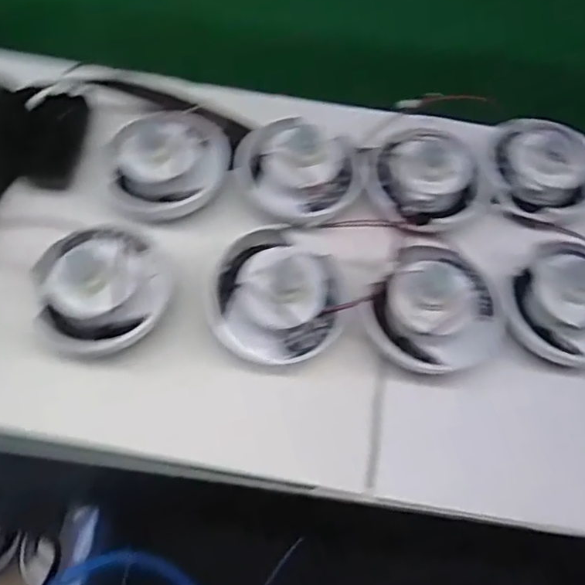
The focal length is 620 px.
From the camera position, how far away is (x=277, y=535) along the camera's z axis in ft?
1.896

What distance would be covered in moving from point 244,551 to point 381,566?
123 mm

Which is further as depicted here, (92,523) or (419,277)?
(92,523)

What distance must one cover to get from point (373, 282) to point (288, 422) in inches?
5.25

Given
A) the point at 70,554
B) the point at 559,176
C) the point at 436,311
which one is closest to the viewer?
the point at 436,311

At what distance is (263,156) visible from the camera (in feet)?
1.750

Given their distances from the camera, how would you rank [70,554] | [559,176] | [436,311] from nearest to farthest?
[436,311] → [559,176] → [70,554]

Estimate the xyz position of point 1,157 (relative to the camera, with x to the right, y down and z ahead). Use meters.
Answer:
(-0.275, -0.130, 0.586)

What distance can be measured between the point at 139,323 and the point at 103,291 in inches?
1.49

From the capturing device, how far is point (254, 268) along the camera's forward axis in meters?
0.478

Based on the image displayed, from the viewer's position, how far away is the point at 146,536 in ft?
1.910

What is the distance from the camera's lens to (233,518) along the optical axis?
1.895ft

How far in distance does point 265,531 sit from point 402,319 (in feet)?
0.808

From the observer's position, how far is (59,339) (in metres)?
0.484

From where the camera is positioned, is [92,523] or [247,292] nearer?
[247,292]

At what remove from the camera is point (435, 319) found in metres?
0.461

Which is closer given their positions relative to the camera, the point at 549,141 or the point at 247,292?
the point at 247,292

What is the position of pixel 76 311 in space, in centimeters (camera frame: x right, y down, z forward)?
(-16.2, 1.2, 47.0)

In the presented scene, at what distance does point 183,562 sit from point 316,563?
0.119 m

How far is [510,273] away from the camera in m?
0.511

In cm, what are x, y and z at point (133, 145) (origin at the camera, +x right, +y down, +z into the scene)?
(-13.8, -12.9, 53.1)

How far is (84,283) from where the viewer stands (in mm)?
468

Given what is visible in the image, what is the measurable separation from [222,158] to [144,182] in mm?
72
